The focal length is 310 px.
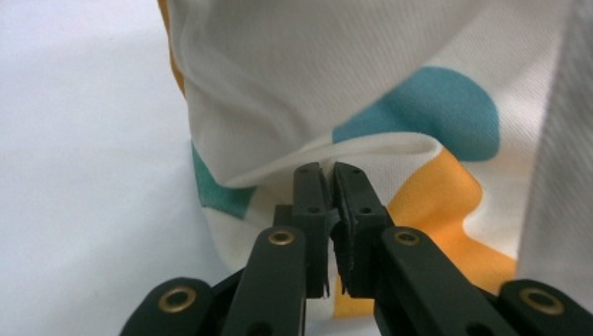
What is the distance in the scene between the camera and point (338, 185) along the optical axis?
0.093 metres

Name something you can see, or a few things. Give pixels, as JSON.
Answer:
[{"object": "printed cloth", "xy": [351, 98]}]

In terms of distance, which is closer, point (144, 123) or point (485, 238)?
point (485, 238)

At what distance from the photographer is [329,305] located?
0.098m

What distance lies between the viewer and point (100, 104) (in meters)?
0.159

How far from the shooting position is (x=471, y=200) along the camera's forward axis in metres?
0.127

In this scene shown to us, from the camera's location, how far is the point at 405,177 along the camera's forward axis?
0.124 meters

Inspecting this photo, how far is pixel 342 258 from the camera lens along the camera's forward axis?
83 mm

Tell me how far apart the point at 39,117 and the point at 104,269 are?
0.283 ft

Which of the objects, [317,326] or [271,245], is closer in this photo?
[271,245]

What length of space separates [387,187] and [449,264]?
0.204ft

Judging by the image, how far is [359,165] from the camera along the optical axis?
0.120m

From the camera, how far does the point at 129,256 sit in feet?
0.398

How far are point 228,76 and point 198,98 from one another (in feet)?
0.037

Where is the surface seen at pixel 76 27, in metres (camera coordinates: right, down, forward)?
(-0.135, -0.086, 0.188)

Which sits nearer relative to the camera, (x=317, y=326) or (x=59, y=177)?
(x=317, y=326)

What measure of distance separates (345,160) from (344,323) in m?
0.056

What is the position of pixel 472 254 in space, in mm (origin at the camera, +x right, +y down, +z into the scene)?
(69, 34, 120)
